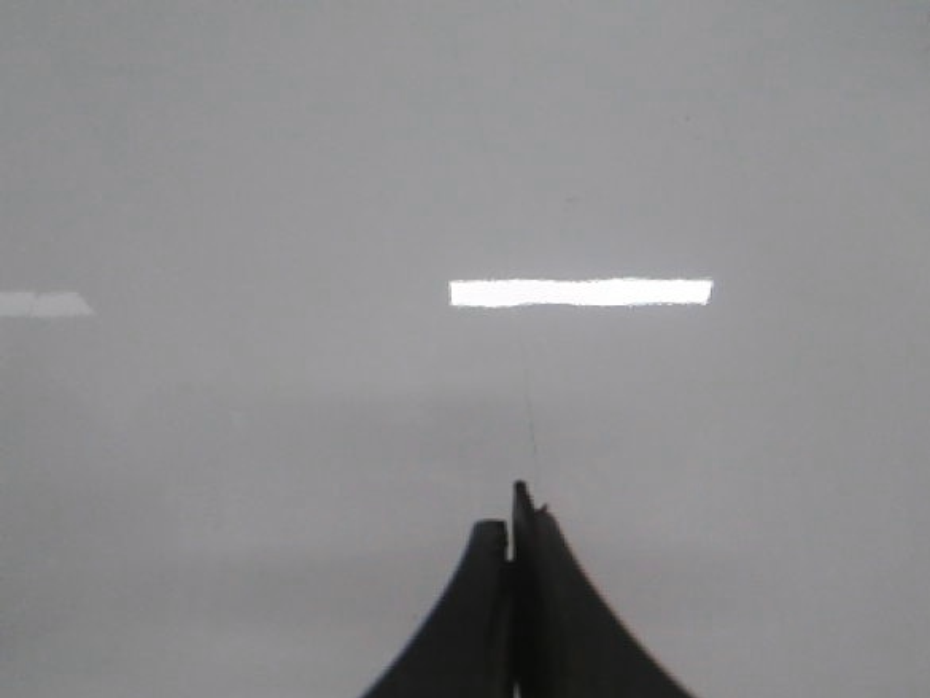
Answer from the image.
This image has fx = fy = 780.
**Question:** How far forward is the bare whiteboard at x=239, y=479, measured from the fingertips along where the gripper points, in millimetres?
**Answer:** 174

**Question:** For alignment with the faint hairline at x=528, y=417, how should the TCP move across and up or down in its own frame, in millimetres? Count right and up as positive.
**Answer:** [5, -53]

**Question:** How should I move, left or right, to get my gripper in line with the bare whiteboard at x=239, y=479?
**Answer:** left

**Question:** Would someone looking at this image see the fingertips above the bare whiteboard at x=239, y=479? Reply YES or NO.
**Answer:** NO

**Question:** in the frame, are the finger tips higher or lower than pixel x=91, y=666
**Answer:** higher

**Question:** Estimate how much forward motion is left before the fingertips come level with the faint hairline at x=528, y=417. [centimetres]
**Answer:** 17.4

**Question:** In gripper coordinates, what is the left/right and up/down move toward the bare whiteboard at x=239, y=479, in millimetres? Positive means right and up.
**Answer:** [-108, -80]

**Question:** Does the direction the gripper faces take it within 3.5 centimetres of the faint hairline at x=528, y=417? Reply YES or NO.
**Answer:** NO

